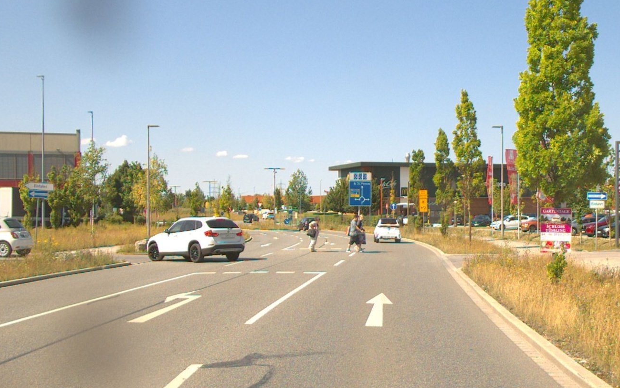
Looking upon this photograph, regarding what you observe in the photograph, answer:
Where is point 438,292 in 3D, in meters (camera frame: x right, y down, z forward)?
(2.68, 1.95, 15.87)

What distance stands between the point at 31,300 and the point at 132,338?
6364 millimetres

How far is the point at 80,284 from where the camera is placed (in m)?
19.3

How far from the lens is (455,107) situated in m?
35.6

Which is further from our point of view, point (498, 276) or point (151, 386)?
point (498, 276)

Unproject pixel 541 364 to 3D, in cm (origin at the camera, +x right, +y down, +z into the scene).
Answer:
(242, 170, 784)

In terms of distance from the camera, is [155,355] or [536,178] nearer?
[155,355]

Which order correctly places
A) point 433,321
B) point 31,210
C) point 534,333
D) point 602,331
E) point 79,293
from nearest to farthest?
point 602,331, point 534,333, point 433,321, point 79,293, point 31,210

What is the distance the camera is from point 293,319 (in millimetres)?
11548

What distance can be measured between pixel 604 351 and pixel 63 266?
61.7 feet

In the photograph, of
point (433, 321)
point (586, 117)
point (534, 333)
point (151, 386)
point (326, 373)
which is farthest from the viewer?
point (586, 117)

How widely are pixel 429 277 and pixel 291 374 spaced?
12680 mm

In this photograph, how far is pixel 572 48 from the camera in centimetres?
1461

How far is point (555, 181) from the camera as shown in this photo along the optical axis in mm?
14795

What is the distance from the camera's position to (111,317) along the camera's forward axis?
39.8 ft

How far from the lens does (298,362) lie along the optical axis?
26.9 feet

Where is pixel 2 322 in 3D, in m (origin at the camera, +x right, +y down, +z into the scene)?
(-4.60, 1.84, 11.99)

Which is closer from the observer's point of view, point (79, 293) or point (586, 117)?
point (586, 117)

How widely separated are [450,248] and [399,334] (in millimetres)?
24039

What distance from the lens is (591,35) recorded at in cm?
1463

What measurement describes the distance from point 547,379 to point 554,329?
2530 mm

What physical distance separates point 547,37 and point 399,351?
8.65 metres

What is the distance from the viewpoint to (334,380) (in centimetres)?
721
